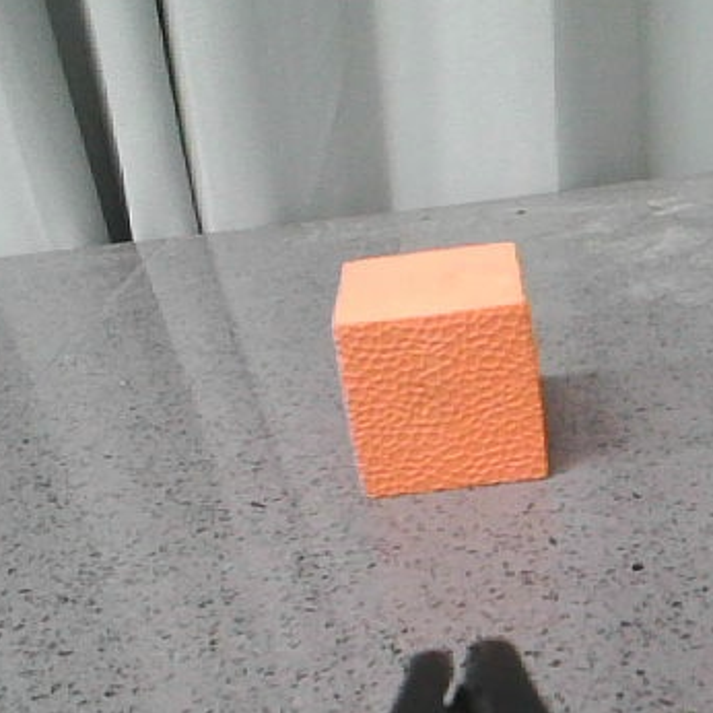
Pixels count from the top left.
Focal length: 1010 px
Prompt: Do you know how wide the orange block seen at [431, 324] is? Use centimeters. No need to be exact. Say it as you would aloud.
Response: Six centimetres

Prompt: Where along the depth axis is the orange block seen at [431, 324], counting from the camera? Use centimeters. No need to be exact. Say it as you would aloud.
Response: Twenty-nine centimetres

